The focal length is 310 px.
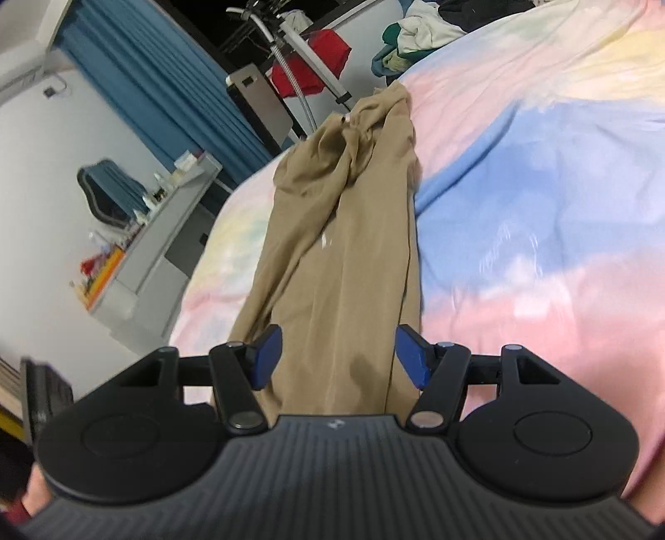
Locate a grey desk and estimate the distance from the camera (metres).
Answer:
[166, 232], 1.450 metres

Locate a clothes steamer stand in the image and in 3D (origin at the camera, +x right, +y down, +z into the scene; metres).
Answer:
[308,54], at (-0.113, -0.786, 0.980)

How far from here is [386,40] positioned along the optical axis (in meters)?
1.13

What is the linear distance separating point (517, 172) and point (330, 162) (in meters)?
0.28

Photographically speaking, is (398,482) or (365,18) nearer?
(398,482)

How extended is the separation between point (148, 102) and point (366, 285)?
7.753ft

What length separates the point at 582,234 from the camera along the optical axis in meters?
0.16

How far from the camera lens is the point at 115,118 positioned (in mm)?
1717

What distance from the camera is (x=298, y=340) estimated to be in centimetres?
27.3

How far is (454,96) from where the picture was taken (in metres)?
0.38

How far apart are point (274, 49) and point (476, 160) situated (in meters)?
1.14

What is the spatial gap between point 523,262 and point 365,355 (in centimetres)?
12.9

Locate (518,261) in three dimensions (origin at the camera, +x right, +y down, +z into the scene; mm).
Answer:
(125, 1, 186)

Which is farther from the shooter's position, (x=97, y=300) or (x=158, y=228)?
(x=158, y=228)

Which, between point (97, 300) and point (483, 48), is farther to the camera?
point (97, 300)

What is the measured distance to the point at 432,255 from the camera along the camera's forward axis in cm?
24.0

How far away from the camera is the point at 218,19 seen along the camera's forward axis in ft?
5.11

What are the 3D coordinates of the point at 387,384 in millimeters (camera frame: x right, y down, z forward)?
(32, 80, 187)

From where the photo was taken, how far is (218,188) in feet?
6.80
